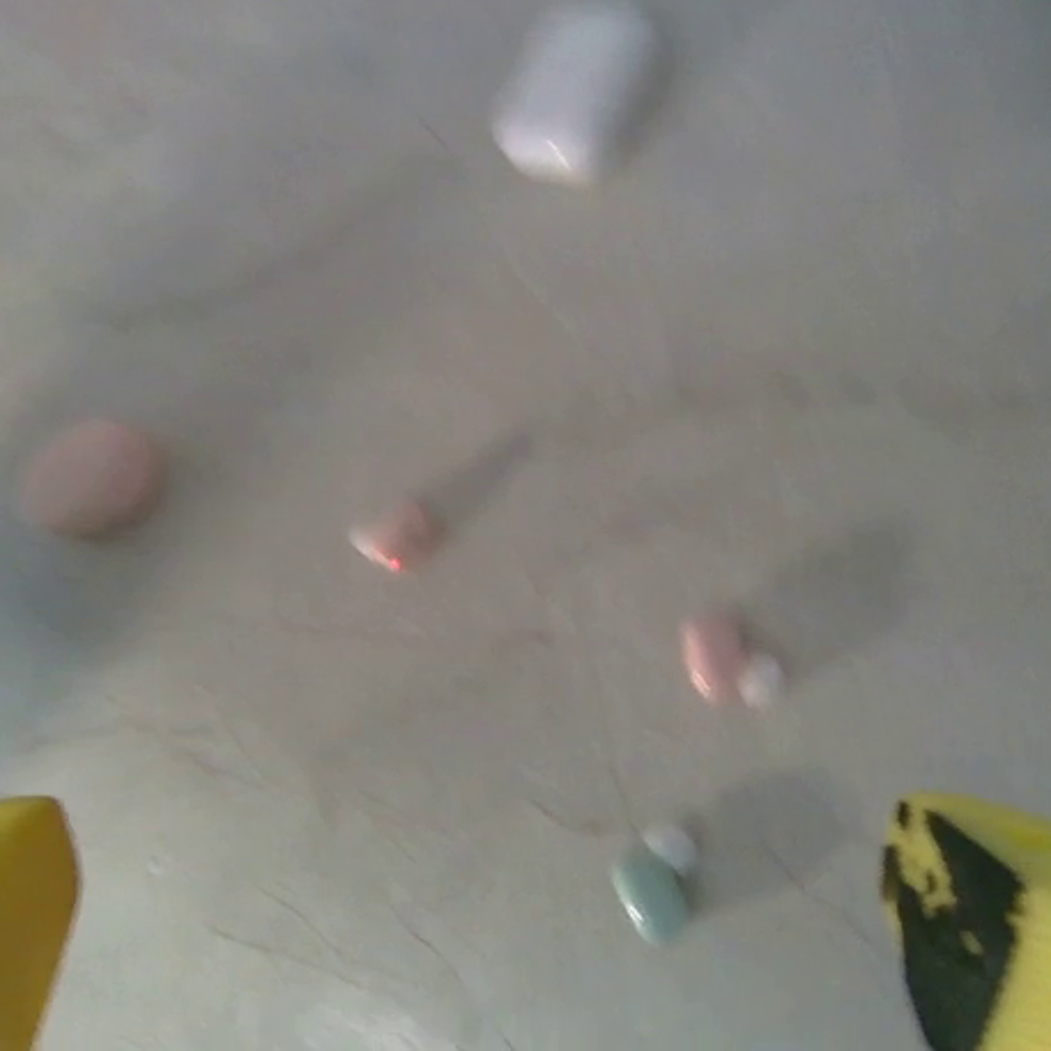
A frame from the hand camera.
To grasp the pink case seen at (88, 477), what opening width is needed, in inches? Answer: 2.4 inches
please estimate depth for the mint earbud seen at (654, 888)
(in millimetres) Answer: 219 millimetres
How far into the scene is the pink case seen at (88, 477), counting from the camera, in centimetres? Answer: 34.9 centimetres
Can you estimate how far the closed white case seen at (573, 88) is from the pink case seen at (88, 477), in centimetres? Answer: 22.7 centimetres
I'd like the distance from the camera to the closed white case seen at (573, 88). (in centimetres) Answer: 29.1 centimetres
